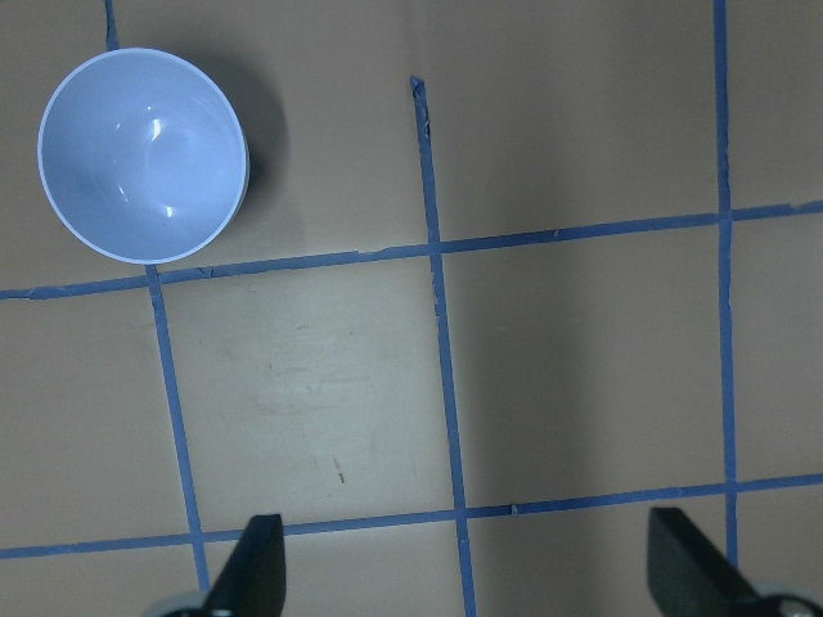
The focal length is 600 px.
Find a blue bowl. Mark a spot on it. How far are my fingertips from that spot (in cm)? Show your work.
Where the fingertips would meet: at (461, 524), depth: about 16.0 cm
Blue bowl: at (144, 153), depth: about 47.9 cm
Forward = object depth - fingertip depth = 47.9 - 16.0 = 31.9 cm
Right of the fingertips: about -23.0 cm
Down from the fingertips: about -18.4 cm
Straight-line distance = sqrt(forward^2 + right^2 + down^2) = sqrt(31.9^2 + (-23.0)^2 + (-18.4)^2) = 43.4 cm
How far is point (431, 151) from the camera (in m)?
0.49
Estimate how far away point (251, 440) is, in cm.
52.6
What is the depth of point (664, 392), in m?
0.51
